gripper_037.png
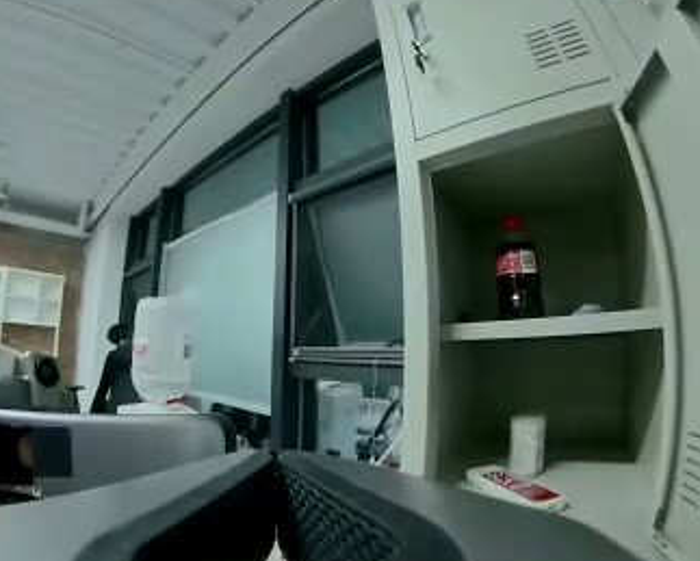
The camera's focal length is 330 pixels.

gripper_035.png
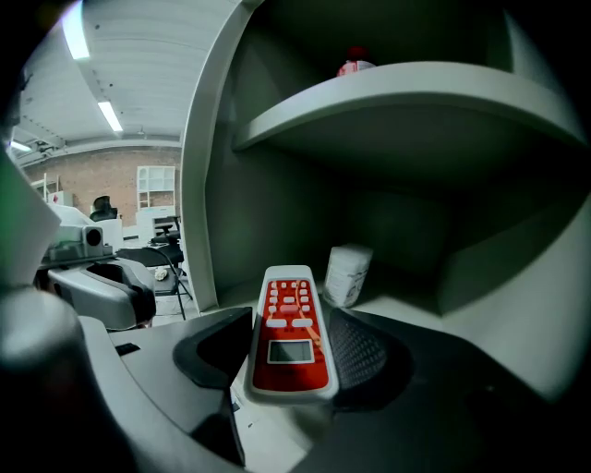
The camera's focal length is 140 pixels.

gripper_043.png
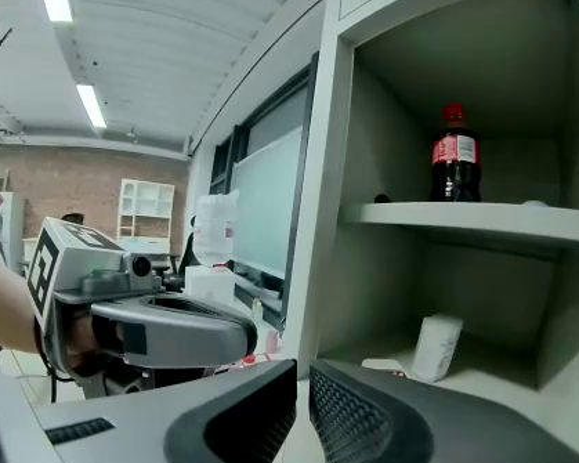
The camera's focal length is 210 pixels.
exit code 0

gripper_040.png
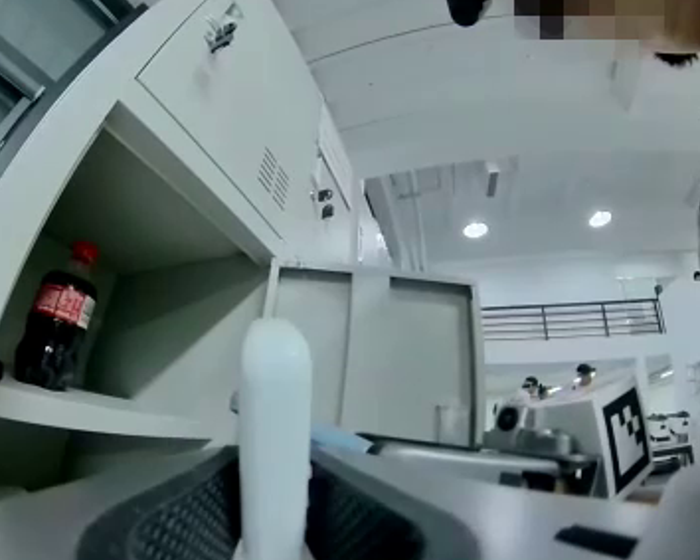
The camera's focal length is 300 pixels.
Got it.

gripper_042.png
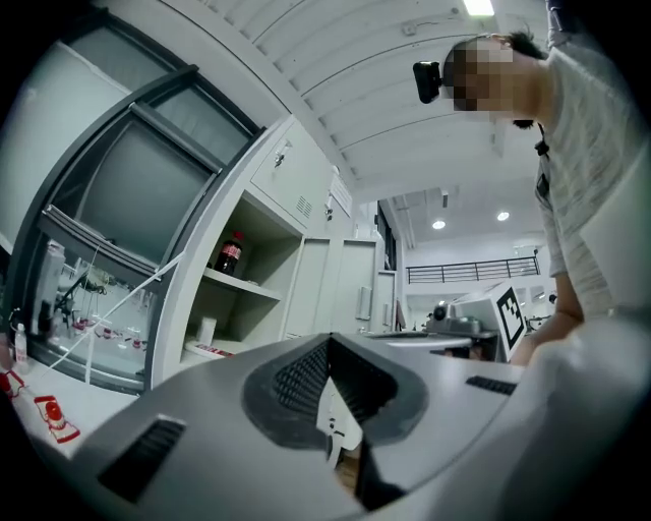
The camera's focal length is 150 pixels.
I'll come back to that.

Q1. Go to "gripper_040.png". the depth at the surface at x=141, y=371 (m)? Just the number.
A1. 0.36

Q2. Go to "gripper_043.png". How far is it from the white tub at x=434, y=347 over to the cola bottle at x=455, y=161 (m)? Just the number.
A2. 0.23

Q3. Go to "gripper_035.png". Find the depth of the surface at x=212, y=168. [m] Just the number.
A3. 0.14

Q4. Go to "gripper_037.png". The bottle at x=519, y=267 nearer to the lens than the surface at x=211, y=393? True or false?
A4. True

